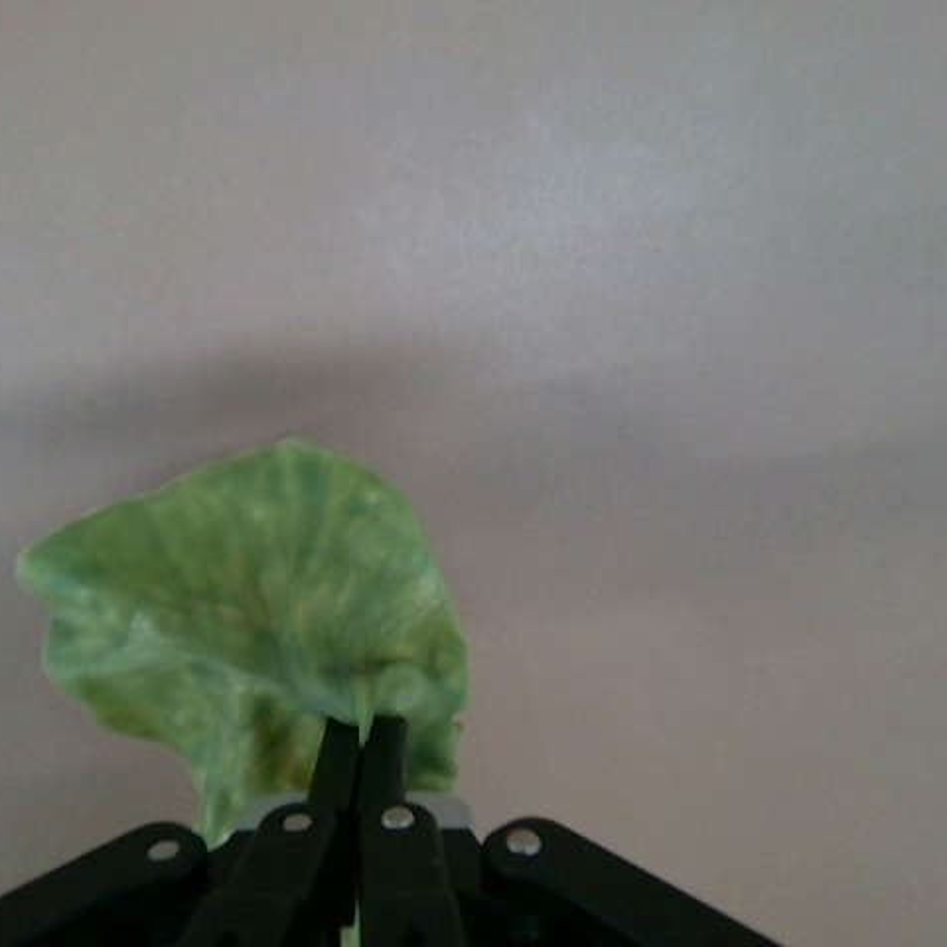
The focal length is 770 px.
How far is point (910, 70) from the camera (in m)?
0.267
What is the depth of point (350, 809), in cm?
12.5
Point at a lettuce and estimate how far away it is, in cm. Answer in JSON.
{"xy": [257, 600], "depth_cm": 16.2}
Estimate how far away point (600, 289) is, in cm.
28.3
